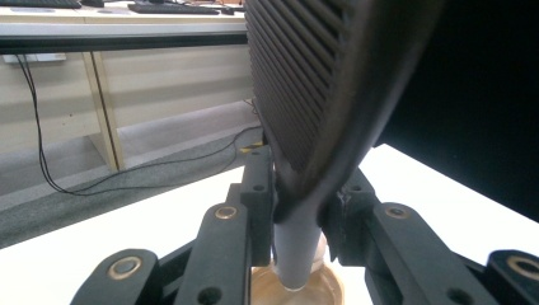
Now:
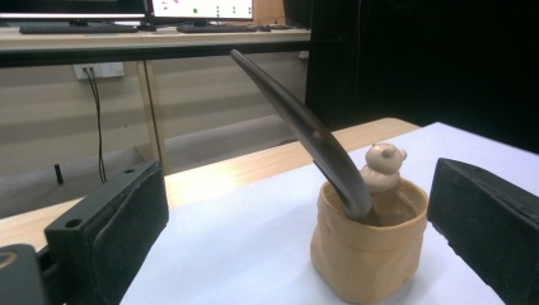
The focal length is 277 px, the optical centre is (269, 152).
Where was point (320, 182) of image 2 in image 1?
hidden
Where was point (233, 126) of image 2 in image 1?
[194, 111]
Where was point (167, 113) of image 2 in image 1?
[119, 101]
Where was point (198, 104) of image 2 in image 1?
[154, 91]
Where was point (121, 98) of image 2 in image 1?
[63, 84]
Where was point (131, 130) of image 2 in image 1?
[77, 119]
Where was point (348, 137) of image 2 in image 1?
hidden
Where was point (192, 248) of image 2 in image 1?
out of view
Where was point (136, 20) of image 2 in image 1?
out of view
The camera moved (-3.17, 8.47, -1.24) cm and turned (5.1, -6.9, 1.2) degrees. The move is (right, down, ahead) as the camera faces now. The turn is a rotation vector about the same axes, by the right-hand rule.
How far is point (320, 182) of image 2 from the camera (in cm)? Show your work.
In image 1: hidden, so can't triangulate
Depth ≈ 34.5 cm
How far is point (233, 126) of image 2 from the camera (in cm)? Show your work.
In image 1: (194, 111)
Lens distortion: small
With the camera's turn undone = (194, 111) rotated by (-5.1, 6.9, -1.2) degrees = (229, 138)
Shift in y = 138 − 126 = 12 px
Pixels from centre = 138 − 152 = -14 px
Depth = (focal length × move down − pixels from centre × move ahead) ÷ shift = (277 × 8.47 − (-14) × (-1.24)) ÷ 12 = (2346.19 − 17.36) ÷ 12 = 2328.83 ÷ 12 = 194.1 cm
